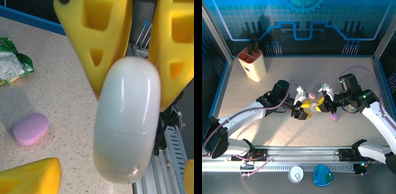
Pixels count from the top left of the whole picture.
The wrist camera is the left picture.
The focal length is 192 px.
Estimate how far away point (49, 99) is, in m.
0.388
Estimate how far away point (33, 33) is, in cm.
51.9
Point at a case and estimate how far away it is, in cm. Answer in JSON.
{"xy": [127, 119], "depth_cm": 5.9}
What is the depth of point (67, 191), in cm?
28.6
